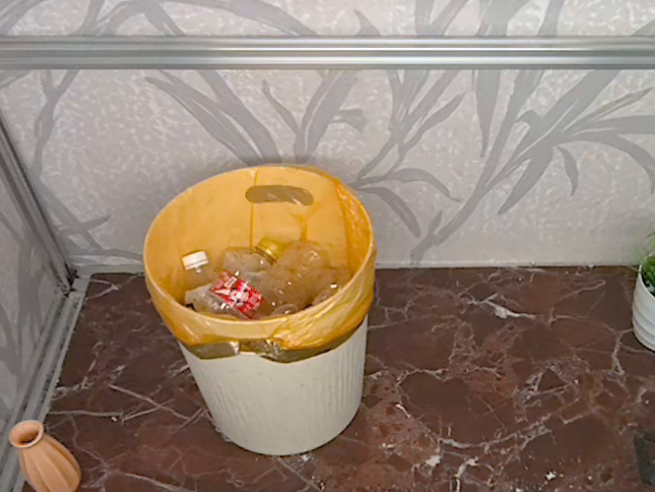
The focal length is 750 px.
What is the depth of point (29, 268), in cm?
119.3
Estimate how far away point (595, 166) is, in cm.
112.5
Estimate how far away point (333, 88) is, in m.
1.025
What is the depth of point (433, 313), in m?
1.177
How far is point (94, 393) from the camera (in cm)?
107.8
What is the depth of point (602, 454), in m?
1.015
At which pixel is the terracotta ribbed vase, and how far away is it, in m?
(45, 464), 0.906 m
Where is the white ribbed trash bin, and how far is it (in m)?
(278, 405), 0.905 m
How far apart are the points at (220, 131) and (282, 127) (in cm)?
8.9
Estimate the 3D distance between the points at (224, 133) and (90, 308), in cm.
36.2
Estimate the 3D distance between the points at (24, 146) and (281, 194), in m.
0.415
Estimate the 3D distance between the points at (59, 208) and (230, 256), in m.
0.364
